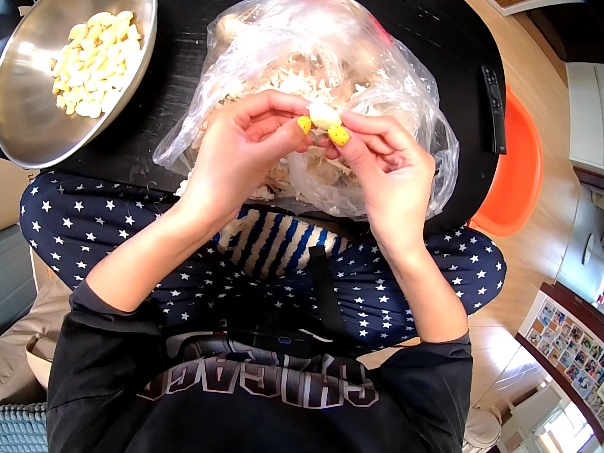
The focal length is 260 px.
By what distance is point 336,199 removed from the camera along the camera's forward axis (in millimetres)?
256

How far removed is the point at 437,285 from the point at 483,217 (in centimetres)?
43.8

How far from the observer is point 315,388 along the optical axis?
223 mm

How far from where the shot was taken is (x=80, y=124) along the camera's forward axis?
215mm

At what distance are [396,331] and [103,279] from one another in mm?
399

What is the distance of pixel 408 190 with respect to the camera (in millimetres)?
175

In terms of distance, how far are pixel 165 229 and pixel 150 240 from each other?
22 millimetres

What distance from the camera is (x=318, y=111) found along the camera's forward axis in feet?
0.54

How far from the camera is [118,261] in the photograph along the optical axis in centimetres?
19.0

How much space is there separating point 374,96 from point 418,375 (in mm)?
297

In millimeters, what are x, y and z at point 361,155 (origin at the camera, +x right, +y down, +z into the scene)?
(42, -49, 172)

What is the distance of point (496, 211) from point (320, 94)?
23.89 inches

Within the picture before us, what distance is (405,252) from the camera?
0.19 m

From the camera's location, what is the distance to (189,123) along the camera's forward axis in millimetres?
164

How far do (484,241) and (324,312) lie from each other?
0.28m

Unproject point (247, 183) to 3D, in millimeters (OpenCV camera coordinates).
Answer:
(-36, -29, 167)

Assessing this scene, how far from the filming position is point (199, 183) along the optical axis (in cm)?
16.6

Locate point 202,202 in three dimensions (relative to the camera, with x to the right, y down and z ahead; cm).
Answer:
(-6.7, -1.6, 16.3)
